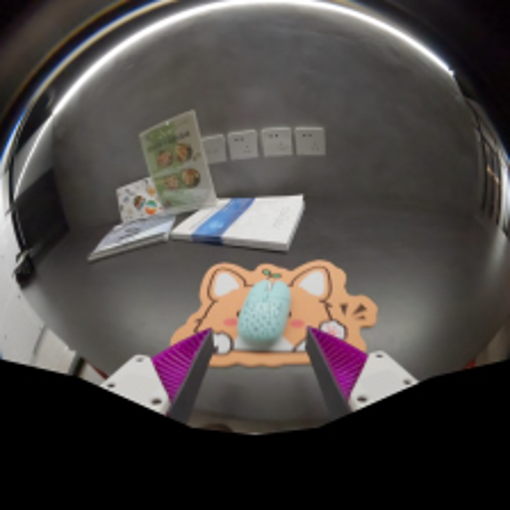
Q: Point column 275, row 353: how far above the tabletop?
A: Approx. 0 mm
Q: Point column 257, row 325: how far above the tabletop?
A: Approx. 31 mm
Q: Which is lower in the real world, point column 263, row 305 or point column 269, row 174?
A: Point column 263, row 305
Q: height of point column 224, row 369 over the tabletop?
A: Approx. 0 mm
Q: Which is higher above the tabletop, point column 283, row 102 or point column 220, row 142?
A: Point column 283, row 102
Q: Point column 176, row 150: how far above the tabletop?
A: Approx. 220 mm
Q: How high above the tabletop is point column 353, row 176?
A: Approx. 77 mm
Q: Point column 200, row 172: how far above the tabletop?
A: Approx. 135 mm
